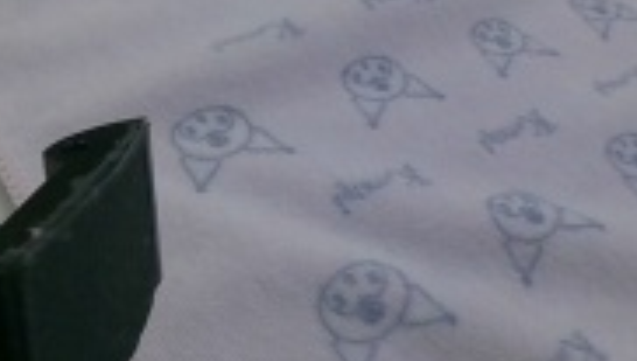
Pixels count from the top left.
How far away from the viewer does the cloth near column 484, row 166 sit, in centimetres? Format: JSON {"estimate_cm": 21.0}
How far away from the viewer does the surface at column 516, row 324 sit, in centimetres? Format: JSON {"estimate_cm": 17.7}
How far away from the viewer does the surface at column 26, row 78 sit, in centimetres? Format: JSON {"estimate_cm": 19.7}
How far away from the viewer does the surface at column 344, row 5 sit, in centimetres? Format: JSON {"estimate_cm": 24.7}
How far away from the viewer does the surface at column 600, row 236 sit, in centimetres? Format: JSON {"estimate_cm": 20.1}
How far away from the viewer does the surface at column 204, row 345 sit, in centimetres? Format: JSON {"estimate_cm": 15.9}
